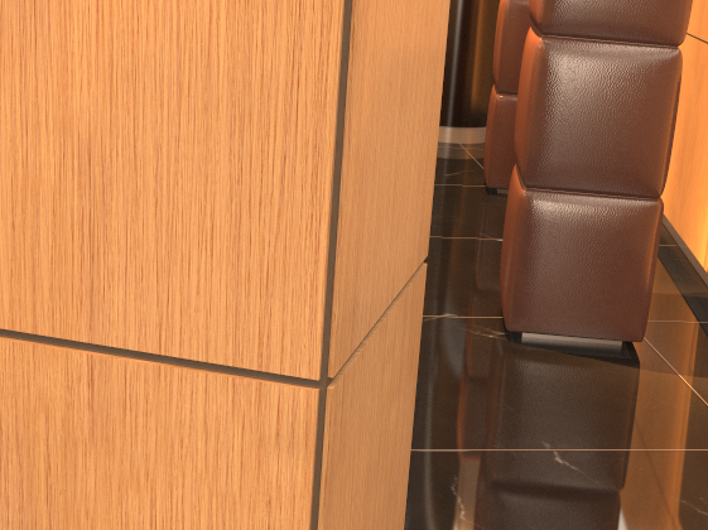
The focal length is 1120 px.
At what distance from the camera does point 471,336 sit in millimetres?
3720

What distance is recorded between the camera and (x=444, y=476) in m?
2.78

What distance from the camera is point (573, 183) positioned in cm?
351

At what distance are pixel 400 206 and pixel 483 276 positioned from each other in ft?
10.7

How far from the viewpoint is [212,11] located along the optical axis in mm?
884

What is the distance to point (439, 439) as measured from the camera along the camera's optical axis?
2.97 meters

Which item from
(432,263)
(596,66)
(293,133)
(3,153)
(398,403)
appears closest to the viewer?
(293,133)

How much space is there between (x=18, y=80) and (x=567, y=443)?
2.31 meters

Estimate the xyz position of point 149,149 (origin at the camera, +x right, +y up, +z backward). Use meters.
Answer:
(-0.17, 0.10, -0.93)

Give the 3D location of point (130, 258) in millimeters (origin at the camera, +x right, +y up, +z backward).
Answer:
(-188, 6, -963)

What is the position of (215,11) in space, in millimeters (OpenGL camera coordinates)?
(-109, 200, -883)

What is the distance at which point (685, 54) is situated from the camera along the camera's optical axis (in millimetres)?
4885

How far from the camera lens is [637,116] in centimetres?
342

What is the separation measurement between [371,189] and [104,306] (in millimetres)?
251

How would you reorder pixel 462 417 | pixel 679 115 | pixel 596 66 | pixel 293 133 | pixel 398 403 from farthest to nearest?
1. pixel 679 115
2. pixel 596 66
3. pixel 462 417
4. pixel 398 403
5. pixel 293 133

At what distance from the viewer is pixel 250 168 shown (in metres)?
0.91

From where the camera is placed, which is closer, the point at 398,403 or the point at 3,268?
the point at 3,268

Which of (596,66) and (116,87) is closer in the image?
(116,87)

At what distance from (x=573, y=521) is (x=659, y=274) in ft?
7.02

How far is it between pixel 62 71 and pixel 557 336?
9.77 feet

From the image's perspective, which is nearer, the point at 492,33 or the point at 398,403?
the point at 398,403

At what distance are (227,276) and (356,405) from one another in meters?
0.20

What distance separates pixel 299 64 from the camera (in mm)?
876
